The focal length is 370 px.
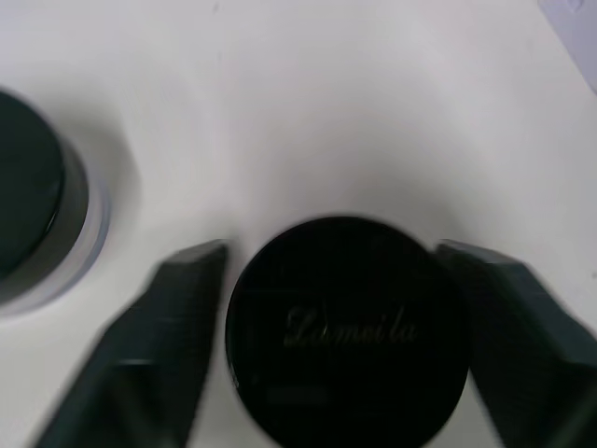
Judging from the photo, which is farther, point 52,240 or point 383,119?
point 383,119

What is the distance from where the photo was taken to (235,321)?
72 millimetres

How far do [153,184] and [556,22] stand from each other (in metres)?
0.152

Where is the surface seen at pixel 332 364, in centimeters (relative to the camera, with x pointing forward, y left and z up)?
(6.9, -0.7, -2.7)

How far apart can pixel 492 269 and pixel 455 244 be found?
1.8cm

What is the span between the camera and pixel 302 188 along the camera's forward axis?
107mm

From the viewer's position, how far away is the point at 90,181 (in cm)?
9.6

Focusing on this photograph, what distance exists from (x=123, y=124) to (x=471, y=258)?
100mm

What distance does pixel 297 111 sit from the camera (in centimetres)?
11.4

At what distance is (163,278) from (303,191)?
50mm

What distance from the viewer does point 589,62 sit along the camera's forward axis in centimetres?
12.9

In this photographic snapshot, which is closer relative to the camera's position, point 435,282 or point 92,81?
point 435,282

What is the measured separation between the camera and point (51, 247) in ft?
0.254

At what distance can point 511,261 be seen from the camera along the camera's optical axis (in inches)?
2.90

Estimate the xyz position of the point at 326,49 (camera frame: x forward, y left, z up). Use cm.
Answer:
(12.3, -1.0, 5.8)

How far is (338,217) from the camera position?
3.12 inches

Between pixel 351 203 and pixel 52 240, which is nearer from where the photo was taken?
pixel 52 240

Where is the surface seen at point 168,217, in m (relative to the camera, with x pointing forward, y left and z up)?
(0.100, 0.035, 0.001)

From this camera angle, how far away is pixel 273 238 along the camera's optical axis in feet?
0.254

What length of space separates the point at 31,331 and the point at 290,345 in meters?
0.063

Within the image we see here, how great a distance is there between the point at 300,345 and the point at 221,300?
0.082ft
